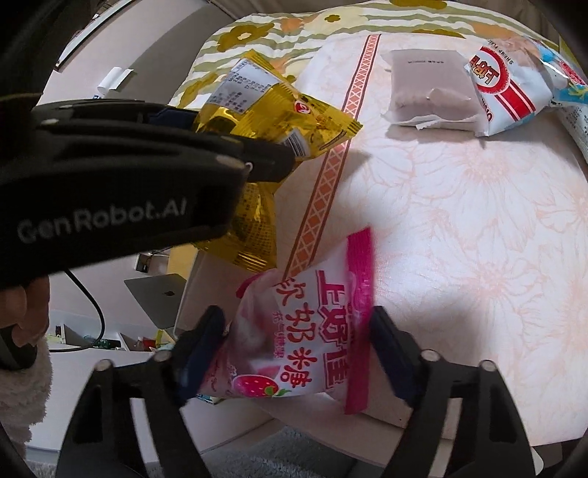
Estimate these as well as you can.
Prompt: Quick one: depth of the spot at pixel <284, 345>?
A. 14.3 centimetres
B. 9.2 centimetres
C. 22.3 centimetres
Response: B

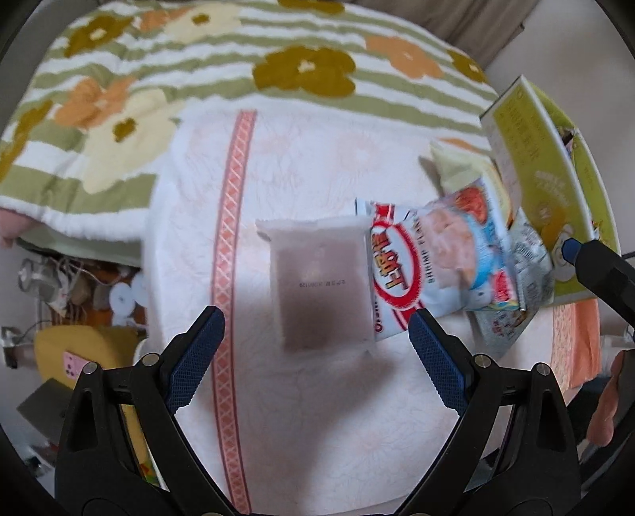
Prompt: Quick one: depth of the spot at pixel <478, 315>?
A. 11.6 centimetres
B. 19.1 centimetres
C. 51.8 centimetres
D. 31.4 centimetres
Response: B

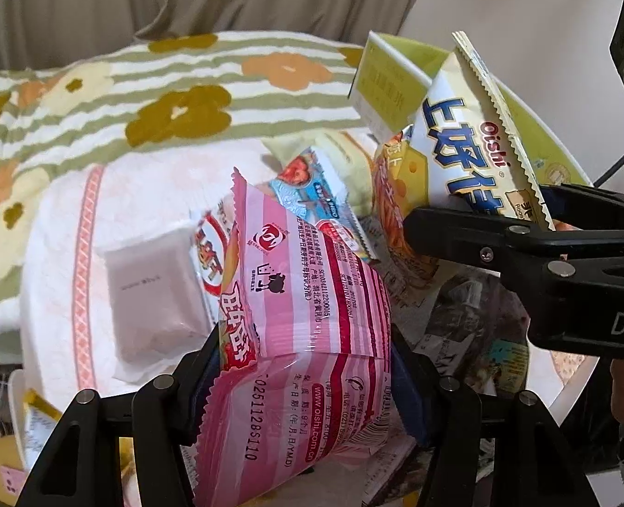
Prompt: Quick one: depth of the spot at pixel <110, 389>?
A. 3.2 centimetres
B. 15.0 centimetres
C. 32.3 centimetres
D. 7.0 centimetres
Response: B

